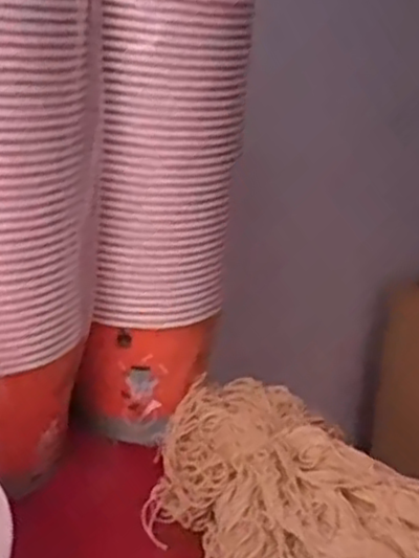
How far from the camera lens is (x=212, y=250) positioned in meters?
0.67

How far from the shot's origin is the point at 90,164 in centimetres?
60.9

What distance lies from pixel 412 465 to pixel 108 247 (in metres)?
1.24

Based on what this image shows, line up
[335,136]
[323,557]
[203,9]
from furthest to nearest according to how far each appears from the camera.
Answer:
[335,136]
[203,9]
[323,557]

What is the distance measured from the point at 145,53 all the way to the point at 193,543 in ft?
1.29

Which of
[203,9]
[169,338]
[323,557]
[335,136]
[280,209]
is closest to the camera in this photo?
[323,557]

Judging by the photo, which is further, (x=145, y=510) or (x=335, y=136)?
(x=335, y=136)

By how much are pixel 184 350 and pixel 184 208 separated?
5.78 inches

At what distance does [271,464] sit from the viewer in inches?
23.03

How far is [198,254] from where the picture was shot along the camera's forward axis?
667mm

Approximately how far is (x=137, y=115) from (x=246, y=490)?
12.19 inches

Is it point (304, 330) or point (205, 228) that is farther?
point (304, 330)

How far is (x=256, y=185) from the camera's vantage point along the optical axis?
5.620ft

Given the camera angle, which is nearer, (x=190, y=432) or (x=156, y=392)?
(x=190, y=432)

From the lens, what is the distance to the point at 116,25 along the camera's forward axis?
23.92 inches

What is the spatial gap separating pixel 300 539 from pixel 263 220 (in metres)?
1.28

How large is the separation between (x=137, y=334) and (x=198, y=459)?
0.474ft

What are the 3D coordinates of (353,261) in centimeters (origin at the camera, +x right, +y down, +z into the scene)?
(30.6, -3.7, 162.5)

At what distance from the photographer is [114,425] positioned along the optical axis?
743 millimetres

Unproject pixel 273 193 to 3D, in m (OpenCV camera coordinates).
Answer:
(0.141, -0.187, 1.688)

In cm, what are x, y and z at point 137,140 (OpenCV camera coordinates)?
(-5.8, -11.2, 63.4)

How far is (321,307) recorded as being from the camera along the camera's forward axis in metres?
1.75

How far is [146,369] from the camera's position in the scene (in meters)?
0.72
